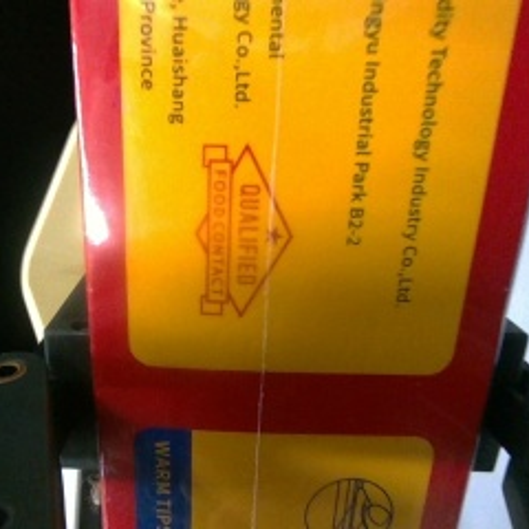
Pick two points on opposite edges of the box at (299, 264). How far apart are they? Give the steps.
Actual size ≈ 5.7 cm
Edges: (87, 264), (514, 264)
Size in pixels = 514 − 87 = 427 px
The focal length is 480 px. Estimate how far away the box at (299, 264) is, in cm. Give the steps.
Depth = focal length × actual size / size in pixels = 480 × 5.7 / 427 = 6.4 cm
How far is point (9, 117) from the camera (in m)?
0.976
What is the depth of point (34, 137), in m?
1.001
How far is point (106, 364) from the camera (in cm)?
6.9
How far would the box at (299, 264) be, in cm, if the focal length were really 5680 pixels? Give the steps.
Depth = focal length × actual size / size in pixels = 5680 × 5.7 / 427 = 75.8 cm
